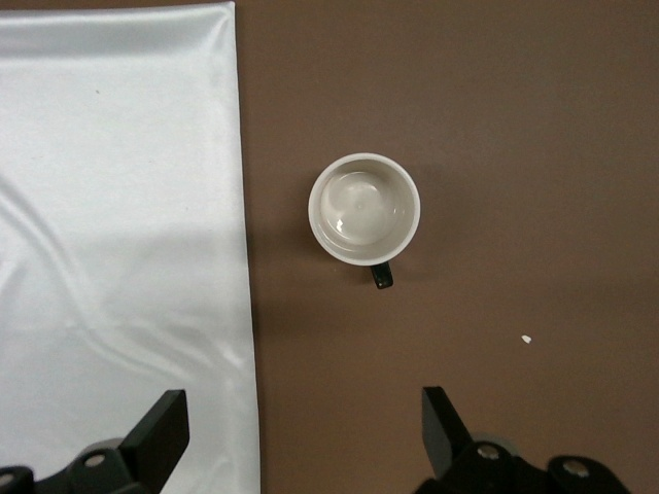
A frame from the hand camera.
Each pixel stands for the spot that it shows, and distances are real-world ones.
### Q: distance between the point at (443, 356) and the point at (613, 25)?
It comes to 0.375 metres.

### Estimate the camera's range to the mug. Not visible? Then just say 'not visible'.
Depth: 0.417 metres.

